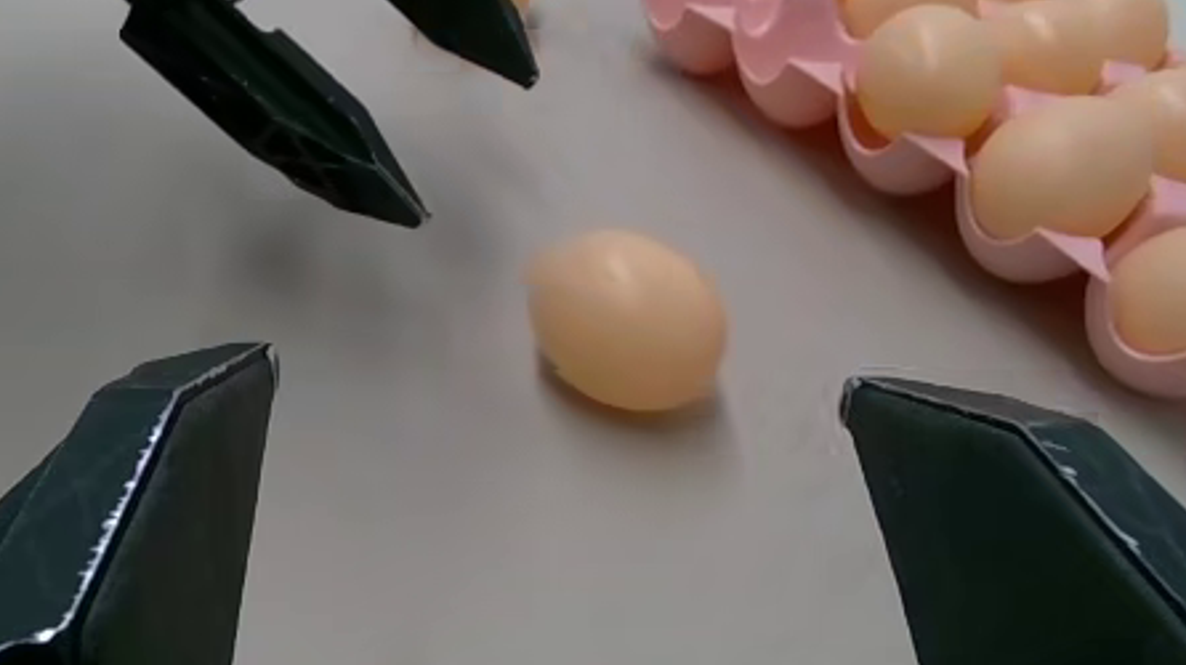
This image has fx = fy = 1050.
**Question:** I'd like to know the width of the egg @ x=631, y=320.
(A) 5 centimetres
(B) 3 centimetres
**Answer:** (A)

